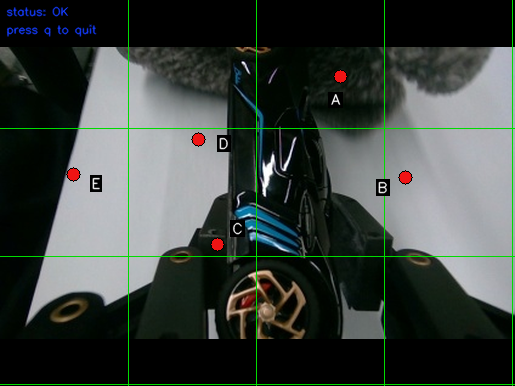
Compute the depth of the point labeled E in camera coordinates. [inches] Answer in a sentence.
In this image, the depth of the point labeled E is roughly 5.7 inches.
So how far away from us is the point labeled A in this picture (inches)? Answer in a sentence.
The camera sees the point labeled A at a depth of 6.1 inches.
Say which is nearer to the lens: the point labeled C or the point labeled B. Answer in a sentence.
Of the point labeled C and the point labeled B, nearest the camera position is the point labeled C.
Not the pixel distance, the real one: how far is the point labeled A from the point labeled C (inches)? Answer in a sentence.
Going straight from the point labeled A to the point labeled C covers 5.2 inches.
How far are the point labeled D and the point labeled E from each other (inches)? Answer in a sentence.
The 3D distance between the point labeled D and the point labeled E comes to 2.8 inches.
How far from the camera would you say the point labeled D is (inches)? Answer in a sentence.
As far as I can tell, the point labeled D is 6.2 inches from the camera.
